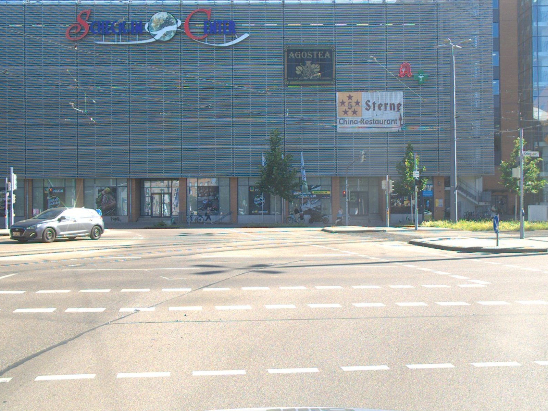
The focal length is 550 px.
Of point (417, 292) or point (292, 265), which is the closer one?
point (417, 292)

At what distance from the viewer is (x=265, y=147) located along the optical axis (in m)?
57.5

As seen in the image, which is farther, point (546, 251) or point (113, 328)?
point (546, 251)

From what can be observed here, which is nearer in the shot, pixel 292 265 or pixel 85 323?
pixel 85 323

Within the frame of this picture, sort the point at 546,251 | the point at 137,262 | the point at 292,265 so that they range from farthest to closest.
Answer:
the point at 546,251
the point at 137,262
the point at 292,265

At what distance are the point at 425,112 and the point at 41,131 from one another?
131 feet

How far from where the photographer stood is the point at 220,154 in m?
57.5

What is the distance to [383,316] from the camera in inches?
297

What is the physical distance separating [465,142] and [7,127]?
4835 centimetres

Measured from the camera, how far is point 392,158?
5751 cm

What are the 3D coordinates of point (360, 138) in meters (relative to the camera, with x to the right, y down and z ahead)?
(9.00, -6.63, 57.54)

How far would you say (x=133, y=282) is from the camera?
10.6 metres

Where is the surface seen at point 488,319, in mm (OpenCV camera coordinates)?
(2909, 1466, 7466)

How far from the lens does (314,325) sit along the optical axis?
22.8 ft

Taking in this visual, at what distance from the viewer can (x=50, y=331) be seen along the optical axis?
6600 millimetres

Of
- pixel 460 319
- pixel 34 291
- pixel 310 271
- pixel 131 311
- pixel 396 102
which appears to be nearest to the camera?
pixel 460 319

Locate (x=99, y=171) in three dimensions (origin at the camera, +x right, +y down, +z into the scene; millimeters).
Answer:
(-18101, -3353, 57629)

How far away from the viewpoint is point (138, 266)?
13180 millimetres

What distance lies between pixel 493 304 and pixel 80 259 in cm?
1107

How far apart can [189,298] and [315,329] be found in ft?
8.95

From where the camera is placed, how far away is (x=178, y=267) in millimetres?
12918

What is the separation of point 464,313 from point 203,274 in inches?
224

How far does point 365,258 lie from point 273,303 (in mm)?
7441
